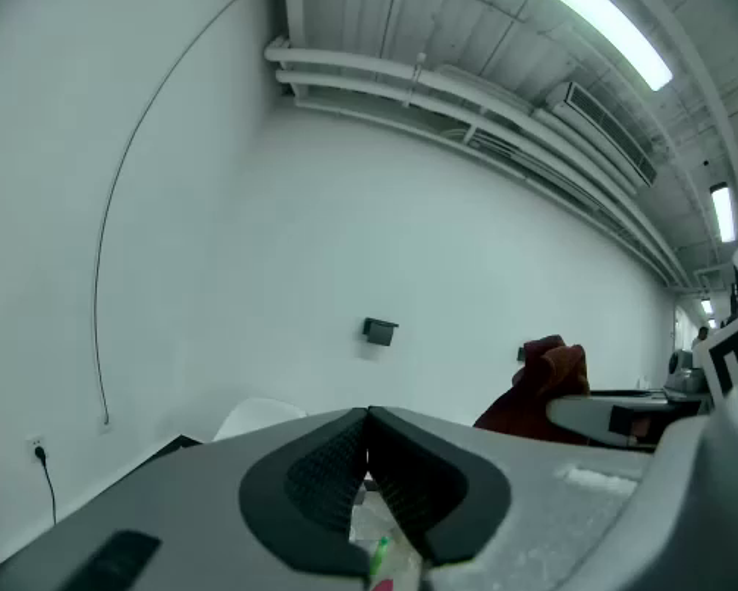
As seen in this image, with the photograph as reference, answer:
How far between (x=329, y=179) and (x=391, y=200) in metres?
0.445

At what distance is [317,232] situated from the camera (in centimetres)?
134.7

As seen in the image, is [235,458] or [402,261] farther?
[402,261]

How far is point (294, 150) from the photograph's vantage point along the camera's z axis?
4.576 feet

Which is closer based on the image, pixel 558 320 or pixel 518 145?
pixel 518 145

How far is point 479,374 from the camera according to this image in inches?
53.49

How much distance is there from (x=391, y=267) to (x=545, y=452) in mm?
1344

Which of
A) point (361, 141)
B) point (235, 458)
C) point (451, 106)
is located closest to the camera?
point (235, 458)

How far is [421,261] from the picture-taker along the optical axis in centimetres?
140.4

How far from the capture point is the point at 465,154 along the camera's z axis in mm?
1568

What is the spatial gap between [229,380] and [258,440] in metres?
1.449

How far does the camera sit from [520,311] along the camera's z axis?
57.28 inches

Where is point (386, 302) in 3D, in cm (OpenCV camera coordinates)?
(10.7, 4.5, 134.6)

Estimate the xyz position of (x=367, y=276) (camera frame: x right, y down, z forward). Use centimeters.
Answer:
(-0.9, -11.7, 135.1)

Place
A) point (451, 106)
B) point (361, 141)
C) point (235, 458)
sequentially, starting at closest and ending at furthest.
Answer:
point (235, 458)
point (451, 106)
point (361, 141)

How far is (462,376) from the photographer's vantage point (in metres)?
1.344

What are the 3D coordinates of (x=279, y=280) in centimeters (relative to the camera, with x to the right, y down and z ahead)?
(-54.1, -8.8, 128.5)

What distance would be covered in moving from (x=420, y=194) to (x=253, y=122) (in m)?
1.327

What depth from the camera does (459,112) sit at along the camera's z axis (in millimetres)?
1191

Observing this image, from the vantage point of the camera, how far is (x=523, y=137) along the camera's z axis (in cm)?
121.2

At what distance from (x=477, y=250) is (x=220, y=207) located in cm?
177.5

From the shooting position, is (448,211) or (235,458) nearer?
(235,458)

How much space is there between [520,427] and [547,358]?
69 millimetres
